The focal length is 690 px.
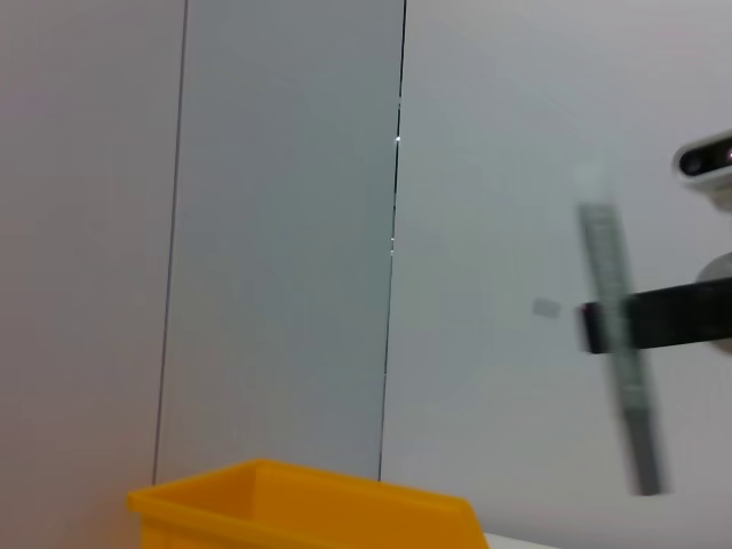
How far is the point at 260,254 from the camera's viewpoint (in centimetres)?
64.1

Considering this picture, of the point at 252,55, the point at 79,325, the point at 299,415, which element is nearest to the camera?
the point at 79,325

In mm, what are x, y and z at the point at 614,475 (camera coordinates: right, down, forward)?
(286, 221, 784)

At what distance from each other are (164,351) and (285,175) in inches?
8.78

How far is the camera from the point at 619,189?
80.0 centimetres

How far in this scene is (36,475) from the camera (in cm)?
43.8

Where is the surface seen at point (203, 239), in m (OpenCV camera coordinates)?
(-0.127, -0.031, 0.569)

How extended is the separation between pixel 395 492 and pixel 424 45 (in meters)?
0.601

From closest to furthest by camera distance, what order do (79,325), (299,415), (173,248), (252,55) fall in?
(79,325), (173,248), (252,55), (299,415)

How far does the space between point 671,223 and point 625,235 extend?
4.9 centimetres

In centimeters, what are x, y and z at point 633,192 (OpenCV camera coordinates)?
(31.0, -9.6, 79.3)

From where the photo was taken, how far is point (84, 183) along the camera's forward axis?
46.3cm

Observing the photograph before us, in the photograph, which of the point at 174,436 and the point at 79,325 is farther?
the point at 174,436

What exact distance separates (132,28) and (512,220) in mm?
503

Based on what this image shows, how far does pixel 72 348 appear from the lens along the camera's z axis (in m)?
0.459

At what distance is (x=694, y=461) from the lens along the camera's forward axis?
0.754 metres

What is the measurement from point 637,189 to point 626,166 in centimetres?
2.9

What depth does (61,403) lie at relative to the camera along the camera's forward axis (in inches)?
17.83

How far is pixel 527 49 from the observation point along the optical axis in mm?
848

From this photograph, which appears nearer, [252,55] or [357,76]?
[252,55]

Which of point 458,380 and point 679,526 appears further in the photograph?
point 458,380

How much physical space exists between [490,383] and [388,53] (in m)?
0.426

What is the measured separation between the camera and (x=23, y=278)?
1.398 ft
